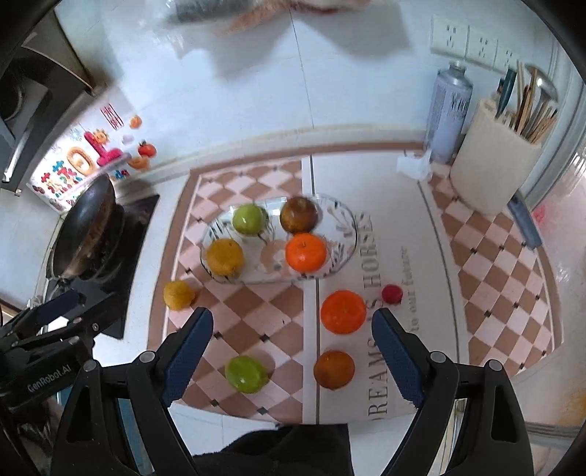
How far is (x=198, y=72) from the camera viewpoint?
32.1 centimetres

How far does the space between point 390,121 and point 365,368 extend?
51.3 centimetres

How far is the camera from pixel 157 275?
1.400 ft

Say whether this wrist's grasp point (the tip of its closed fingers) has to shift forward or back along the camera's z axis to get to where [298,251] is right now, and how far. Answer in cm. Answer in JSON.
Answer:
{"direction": "forward", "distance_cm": 19.9}

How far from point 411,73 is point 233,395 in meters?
0.68

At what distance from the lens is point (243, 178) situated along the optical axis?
19.76 inches

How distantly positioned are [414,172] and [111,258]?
73.1 cm

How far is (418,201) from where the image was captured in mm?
389

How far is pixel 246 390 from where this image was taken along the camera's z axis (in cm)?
26.1

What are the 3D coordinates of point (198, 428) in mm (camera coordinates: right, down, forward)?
(-530, 1023, 900)

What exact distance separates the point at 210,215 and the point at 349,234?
0.30 meters

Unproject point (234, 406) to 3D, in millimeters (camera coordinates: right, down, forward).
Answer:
(-90, 249, 287)

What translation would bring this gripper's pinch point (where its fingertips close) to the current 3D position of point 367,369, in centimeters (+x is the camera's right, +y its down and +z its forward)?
(11.0, 14.0, 15.3)

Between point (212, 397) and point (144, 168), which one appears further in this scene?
point (144, 168)

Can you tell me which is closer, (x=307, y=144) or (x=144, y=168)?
(x=307, y=144)

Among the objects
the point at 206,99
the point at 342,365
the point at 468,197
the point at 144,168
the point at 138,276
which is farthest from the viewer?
the point at 144,168

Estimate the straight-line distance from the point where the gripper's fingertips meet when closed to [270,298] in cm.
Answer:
23.9

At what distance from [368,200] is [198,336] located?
39.3 centimetres

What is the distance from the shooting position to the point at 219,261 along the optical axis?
0.34m

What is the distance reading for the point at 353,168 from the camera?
453mm

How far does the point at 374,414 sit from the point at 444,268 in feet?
0.86

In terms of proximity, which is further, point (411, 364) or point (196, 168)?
point (196, 168)

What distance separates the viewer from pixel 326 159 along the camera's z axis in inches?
18.88

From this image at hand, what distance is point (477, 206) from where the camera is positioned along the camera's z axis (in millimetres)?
339

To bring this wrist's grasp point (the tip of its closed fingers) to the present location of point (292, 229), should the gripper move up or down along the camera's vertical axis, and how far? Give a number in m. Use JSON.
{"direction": "up", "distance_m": 0.067}

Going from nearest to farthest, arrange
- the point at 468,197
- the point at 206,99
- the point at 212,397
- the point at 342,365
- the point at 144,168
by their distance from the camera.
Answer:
1. the point at 342,365
2. the point at 212,397
3. the point at 468,197
4. the point at 206,99
5. the point at 144,168

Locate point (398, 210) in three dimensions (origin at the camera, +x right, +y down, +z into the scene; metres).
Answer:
(0.202, -0.073, 0.389)
